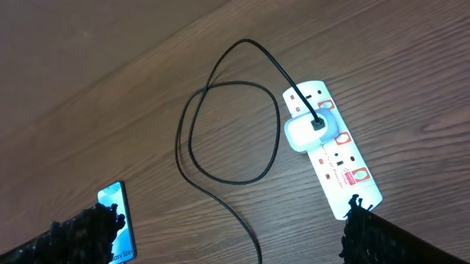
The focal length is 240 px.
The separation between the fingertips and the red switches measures 27.7 centimeters.
